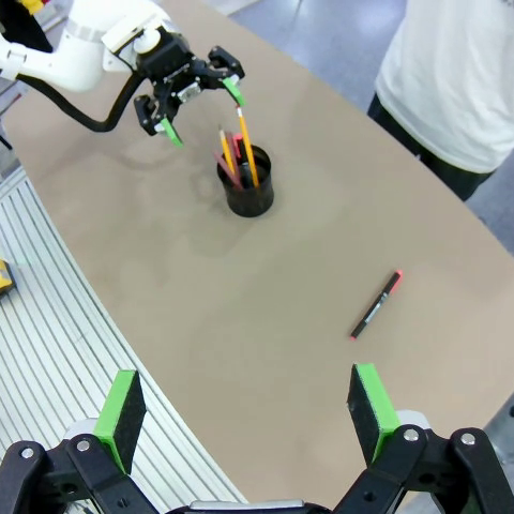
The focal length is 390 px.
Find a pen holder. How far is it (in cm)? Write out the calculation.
Position in the image: (247, 200)
Opposite edges: (241, 144), (249, 217)
Span in the image = √((249 − 241)² + (217 − 144)²) = 73 px
Actual span ≈ 12.1 cm
Depth = focal length × actual span ÷ span in the image = 390 × 12.1 ÷ 73 = 64.6 cm
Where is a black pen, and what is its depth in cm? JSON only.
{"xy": [393, 283], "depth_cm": 58.0}
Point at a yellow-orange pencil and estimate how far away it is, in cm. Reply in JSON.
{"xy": [251, 160], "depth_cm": 58.2}
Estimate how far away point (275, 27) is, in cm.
206.4
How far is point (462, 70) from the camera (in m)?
0.552
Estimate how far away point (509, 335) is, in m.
0.536
